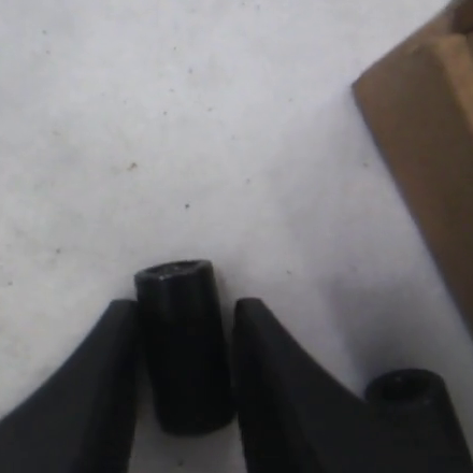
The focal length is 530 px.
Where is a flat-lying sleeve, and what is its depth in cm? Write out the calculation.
Position in the image: (182, 370)
Edge pixels: (144, 355), (225, 341)
Apparent size = sqrt((225 - 144)**2 + (355 - 341)**2) = 82 px
Physical size ~ 1.8 cm
Distance = focal length * physical size / apparent size = 530 * 1.8 / 82 = 11.6 cm
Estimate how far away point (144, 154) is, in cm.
12.5
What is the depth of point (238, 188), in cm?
12.7
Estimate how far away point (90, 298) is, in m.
0.123
